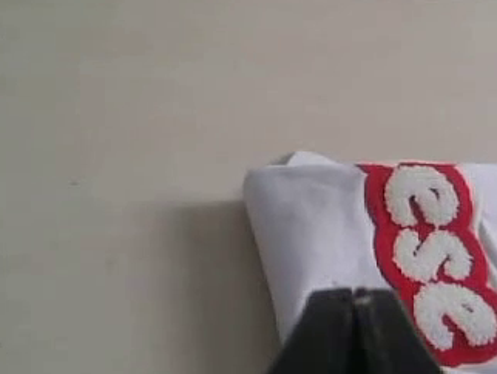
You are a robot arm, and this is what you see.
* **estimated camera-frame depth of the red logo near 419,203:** 0.44 m
